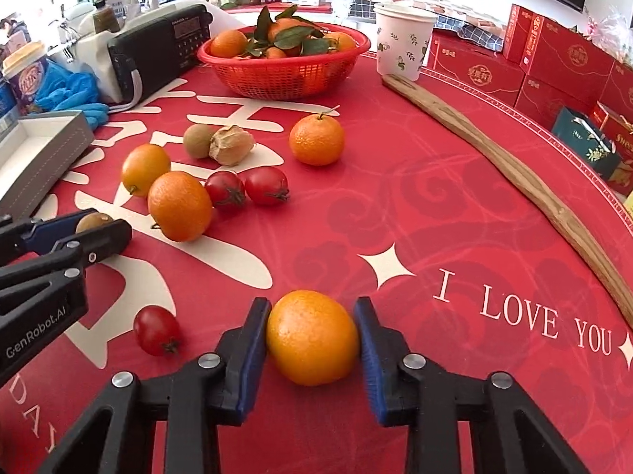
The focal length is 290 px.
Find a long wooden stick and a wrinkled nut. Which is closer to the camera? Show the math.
Long wooden stick: pixel (453, 120), depth ≈ 22.6 cm
Wrinkled nut: pixel (231, 142), depth ≈ 17.8 cm
Comparison: 17.8 < 22.6
Closer: wrinkled nut
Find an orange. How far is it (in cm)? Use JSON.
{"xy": [313, 341], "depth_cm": 9.3}
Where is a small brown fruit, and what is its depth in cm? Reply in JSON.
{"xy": [196, 137], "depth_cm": 18.6}
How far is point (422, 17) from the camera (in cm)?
22.9
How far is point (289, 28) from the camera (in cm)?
20.9
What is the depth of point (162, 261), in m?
0.147
